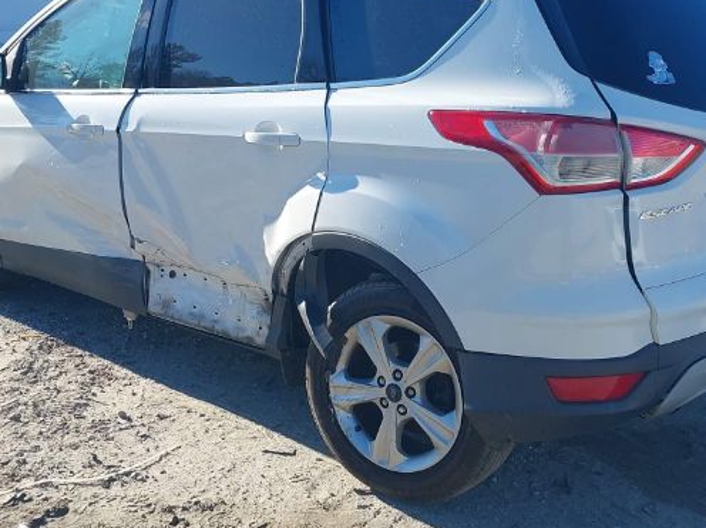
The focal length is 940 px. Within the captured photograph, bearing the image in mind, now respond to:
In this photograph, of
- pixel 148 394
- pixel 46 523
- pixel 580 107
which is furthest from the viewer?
pixel 148 394

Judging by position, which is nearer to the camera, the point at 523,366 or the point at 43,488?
the point at 523,366

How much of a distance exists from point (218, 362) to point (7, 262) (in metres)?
1.39

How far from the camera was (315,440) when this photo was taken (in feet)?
13.3

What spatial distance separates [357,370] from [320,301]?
1.00 ft

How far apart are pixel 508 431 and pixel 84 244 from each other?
98.6 inches

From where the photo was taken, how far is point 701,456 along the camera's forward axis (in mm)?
3878

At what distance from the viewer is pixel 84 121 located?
4519mm

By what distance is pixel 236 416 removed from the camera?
14.0 feet

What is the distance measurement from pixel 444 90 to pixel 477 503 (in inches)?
61.4

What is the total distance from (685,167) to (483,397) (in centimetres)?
99

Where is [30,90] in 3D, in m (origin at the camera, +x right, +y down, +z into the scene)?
(-1.71, -0.92, 4.99)

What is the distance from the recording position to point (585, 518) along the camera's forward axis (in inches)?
136

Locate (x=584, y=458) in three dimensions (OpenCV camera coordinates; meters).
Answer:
(0.96, 0.81, 3.87)

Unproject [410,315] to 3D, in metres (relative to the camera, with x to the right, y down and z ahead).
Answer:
(0.20, 0.18, 3.26)

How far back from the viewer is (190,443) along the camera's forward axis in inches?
158

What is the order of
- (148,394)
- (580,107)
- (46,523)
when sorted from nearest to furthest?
(580,107), (46,523), (148,394)

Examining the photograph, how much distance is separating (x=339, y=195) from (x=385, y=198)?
22cm

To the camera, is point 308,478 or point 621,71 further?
point 308,478

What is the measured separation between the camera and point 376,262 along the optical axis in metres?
3.27

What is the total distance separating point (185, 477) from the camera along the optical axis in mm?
3738

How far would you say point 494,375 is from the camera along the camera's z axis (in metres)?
3.07

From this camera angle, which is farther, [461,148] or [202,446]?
[202,446]
